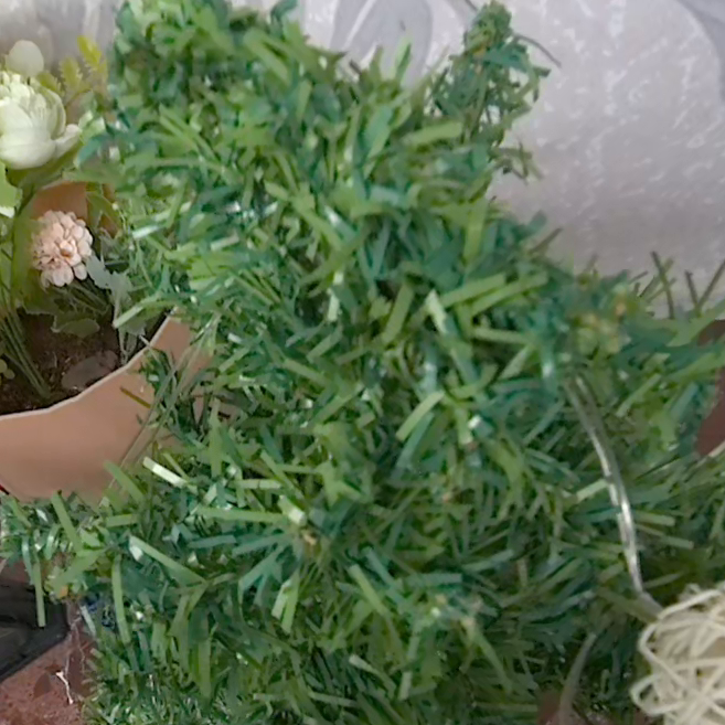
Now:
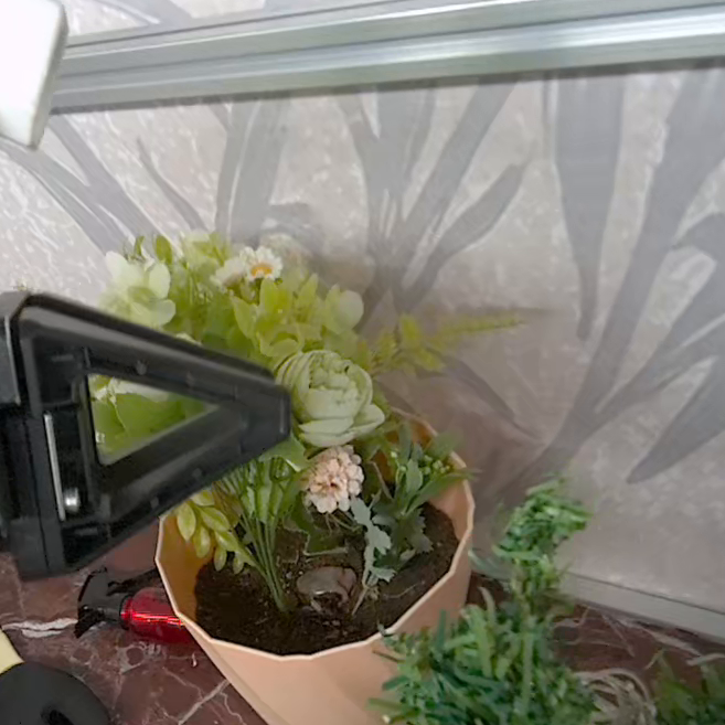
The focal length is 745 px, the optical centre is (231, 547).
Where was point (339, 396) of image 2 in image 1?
[27, 106]
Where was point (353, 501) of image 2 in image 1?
[88, 264]
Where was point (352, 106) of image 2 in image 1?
out of view
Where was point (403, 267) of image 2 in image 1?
[78, 25]
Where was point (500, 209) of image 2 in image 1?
out of view
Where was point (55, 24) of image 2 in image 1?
moved
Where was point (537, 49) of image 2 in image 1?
out of view
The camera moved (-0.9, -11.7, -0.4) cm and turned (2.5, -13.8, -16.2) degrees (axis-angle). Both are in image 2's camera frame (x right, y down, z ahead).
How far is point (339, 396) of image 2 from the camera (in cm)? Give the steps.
Same point in image 1: (27, 106)
Lens distortion: small, but non-square pixels can throw off triangulation
Depth ≈ 37.3 cm
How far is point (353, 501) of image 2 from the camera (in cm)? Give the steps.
Same point in image 1: (88, 264)
Lens distortion: small, but non-square pixels can throw off triangulation
Depth ≈ 47.1 cm
